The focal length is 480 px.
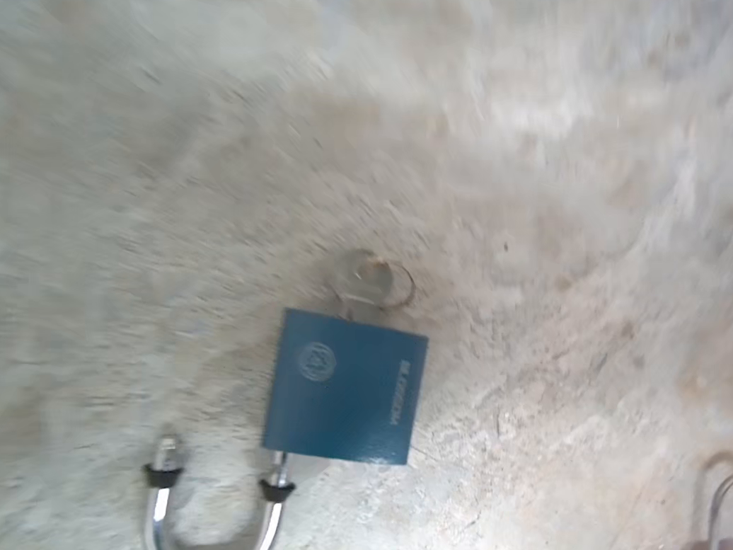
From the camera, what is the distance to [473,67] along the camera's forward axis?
17.2 centimetres

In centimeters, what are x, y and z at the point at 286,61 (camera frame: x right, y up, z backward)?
(-2.3, 6.0, -16.3)

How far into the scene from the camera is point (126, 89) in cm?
15.5

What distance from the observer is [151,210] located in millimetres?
153

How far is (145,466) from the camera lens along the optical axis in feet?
0.477

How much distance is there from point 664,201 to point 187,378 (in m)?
0.186

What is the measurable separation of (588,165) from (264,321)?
130mm

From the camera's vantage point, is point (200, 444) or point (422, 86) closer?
point (200, 444)

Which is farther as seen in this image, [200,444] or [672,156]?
[672,156]

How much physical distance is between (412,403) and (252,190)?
78 millimetres

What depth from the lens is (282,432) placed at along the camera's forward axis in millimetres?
138

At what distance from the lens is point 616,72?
18.2 cm

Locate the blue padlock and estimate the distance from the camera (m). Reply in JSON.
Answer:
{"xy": [344, 388], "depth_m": 0.140}

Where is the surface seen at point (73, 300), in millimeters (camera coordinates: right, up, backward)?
(-79, -8, -147)

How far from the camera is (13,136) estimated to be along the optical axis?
0.149 metres

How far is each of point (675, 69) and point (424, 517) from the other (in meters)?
0.193

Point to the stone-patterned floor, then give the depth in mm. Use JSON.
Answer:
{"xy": [599, 108], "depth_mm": 180}

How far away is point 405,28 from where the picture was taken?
169 millimetres
